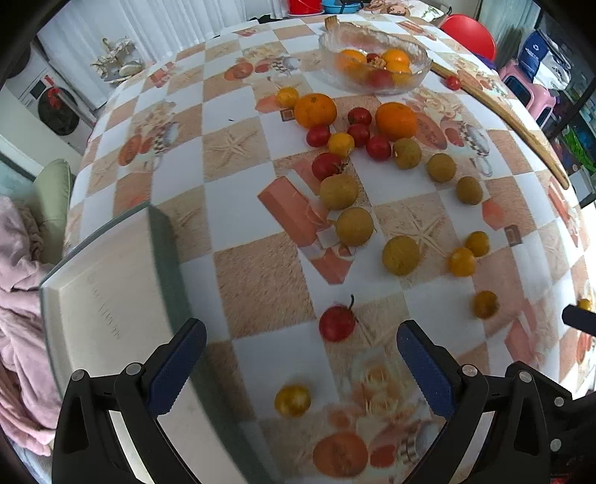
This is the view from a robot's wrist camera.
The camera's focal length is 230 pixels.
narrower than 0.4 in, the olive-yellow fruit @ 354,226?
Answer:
no
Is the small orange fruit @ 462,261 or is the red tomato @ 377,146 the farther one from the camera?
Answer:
the red tomato
